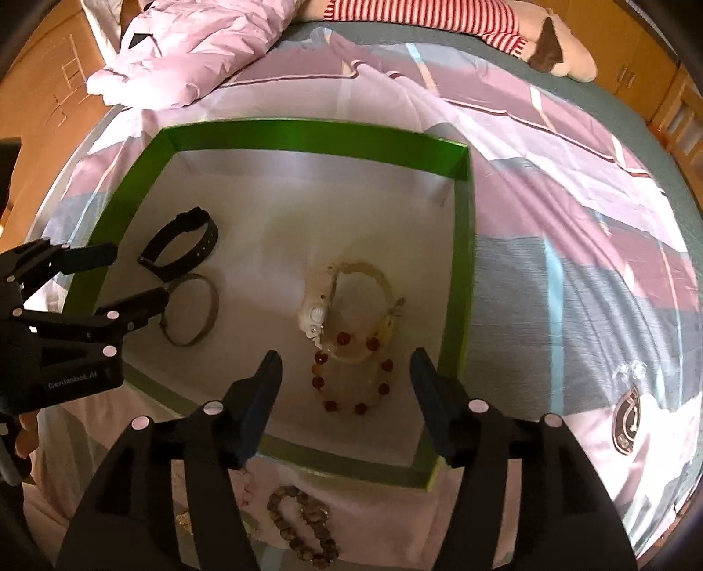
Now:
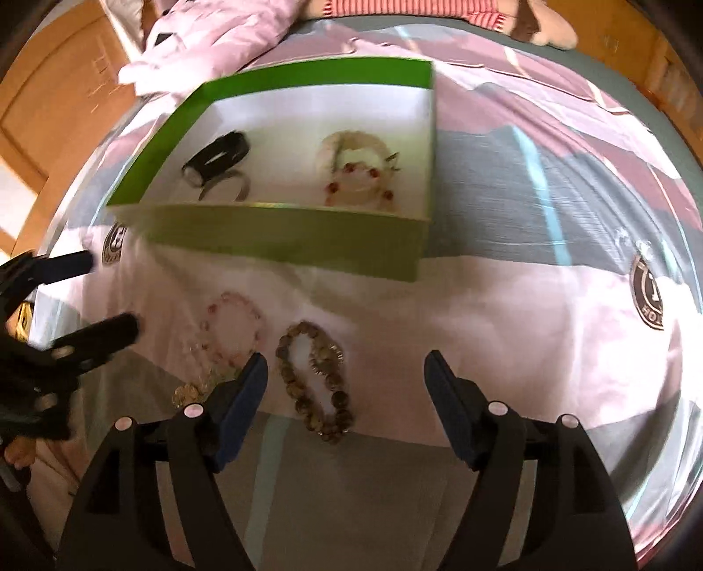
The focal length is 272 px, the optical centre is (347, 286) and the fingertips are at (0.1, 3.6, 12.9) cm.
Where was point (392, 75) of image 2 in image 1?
[411, 155]
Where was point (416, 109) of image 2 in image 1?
[433, 201]
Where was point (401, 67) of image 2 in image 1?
[425, 147]
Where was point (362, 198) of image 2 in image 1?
[356, 366]
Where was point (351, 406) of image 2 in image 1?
[337, 547]
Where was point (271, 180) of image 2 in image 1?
[244, 295]
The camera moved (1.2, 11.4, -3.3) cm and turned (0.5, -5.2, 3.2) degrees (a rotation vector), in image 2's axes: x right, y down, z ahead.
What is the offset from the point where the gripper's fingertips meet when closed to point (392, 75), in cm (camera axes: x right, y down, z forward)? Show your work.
Same point in image 1: (411, 155)
Lens distortion: too large to triangulate
Depth ≈ 20.8 cm
Right of the camera ≈ 4.5 cm
Down from the camera ≈ -21.2 cm
Offset = (right, down, depth) - fingertips = (4.5, -21.2, 20.8) - (0.1, 3.6, 12.9) = (4.4, -24.8, 7.9) cm
Between the fingers? no
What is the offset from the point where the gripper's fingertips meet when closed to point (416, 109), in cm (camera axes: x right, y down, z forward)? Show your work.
Same point in image 1: (433, 201)
Lens distortion: too large to triangulate
Depth ≈ 23.9 cm
Right of the camera ≈ 7.4 cm
Down from the camera ≈ -19.0 cm
Offset = (right, down, depth) - fingertips = (7.4, -19.0, 23.9) - (0.1, 3.6, 12.9) = (7.3, -22.6, 11.0) cm
Between the fingers? no
